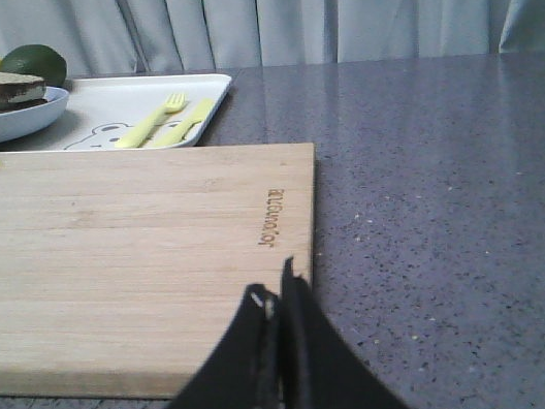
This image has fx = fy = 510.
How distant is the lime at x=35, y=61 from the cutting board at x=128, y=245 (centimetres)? ~43.4 centimetres
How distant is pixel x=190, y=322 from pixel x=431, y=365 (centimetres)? ~10.3 centimetres
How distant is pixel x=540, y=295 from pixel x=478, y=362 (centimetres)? ~5.9 centimetres
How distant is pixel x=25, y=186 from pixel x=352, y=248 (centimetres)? ~24.0 centimetres
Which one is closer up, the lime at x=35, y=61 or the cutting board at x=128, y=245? The cutting board
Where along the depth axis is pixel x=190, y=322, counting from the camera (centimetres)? ~22.5 centimetres
